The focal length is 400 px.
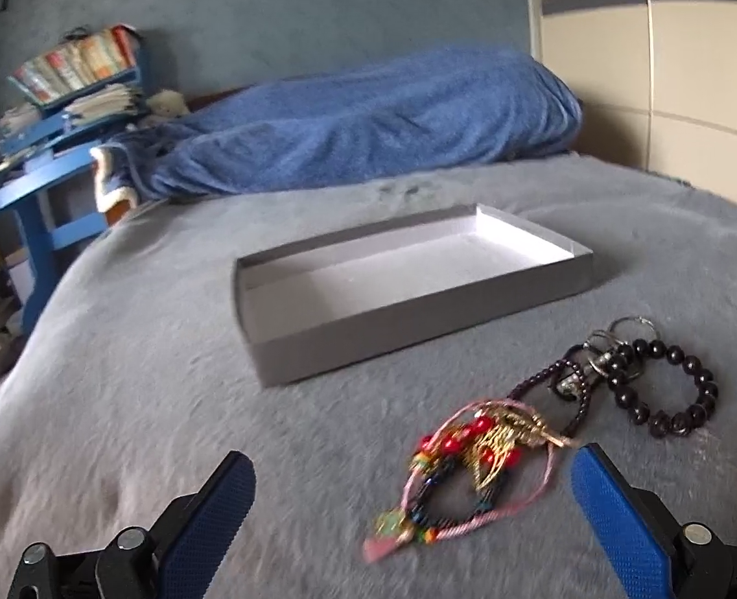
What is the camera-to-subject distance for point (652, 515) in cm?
6.0

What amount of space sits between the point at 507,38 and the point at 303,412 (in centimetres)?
221.0

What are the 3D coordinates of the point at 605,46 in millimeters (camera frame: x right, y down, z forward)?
(997, -1175, 1287)

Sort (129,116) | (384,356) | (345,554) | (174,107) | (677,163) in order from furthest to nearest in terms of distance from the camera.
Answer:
(174,107), (677,163), (129,116), (384,356), (345,554)

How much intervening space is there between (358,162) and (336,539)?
95.1 cm

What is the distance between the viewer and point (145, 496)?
183 millimetres

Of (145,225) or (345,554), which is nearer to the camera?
(345,554)

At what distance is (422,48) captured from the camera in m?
1.658

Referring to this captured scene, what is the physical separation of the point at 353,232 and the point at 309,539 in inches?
12.94

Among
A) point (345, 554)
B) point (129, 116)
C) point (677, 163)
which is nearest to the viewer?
point (345, 554)

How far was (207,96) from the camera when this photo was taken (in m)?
1.493

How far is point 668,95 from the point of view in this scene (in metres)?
1.066

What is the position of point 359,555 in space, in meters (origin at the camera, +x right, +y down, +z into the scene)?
(-0.006, 0.107, 0.144)

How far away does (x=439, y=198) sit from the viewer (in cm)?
65.9

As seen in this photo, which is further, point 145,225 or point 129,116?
point 129,116

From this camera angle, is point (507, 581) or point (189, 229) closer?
point (507, 581)

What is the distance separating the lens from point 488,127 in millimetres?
976

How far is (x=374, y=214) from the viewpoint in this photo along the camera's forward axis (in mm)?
597

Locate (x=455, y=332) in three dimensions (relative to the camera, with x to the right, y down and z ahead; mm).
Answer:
(64, 24, 289)

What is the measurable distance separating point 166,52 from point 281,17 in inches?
20.94

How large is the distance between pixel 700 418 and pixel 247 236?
1.942 ft

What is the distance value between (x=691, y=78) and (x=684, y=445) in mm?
1544

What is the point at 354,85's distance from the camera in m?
1.132
